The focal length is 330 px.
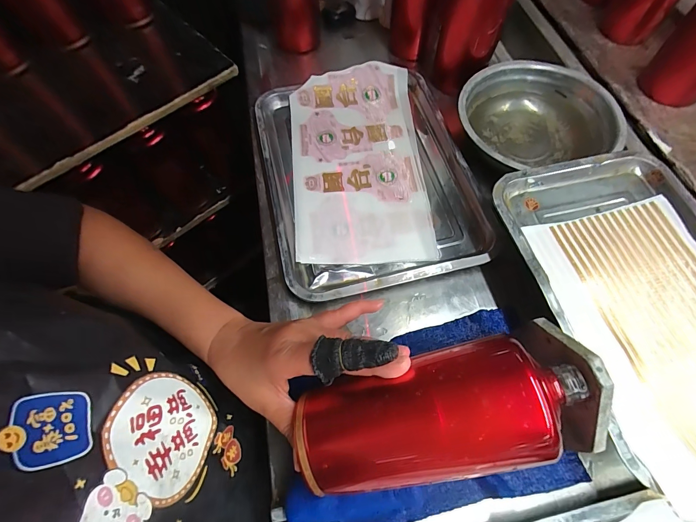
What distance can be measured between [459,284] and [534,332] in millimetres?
119

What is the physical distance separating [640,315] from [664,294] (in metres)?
0.035

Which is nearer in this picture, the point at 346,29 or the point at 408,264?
the point at 408,264

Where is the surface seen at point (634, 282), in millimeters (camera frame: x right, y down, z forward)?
(288, 22, 328)

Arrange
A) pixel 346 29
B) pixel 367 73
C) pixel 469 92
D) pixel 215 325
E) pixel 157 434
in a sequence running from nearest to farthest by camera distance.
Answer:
pixel 157 434, pixel 215 325, pixel 469 92, pixel 367 73, pixel 346 29

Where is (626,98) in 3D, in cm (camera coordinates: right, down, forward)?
(39.2, -22.9, 46.1)

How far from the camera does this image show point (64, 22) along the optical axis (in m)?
0.523

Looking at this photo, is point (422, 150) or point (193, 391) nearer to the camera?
point (193, 391)

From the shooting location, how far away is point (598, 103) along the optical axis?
0.437 m

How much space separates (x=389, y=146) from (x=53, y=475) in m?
0.454

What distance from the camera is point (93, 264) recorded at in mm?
304

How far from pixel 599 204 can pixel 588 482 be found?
0.919ft

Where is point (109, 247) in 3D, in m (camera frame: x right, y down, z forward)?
(-0.225, -0.013, 0.314)

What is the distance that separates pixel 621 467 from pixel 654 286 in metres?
0.176

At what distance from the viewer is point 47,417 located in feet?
0.591

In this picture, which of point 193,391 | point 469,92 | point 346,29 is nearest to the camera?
point 193,391

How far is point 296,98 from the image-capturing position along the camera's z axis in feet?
1.634

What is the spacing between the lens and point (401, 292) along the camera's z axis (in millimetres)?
371

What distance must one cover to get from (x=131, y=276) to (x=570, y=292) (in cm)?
42.1

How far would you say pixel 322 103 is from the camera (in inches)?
20.17

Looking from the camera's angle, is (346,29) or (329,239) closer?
(329,239)

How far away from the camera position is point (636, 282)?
0.328 m

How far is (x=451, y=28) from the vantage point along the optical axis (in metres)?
0.475
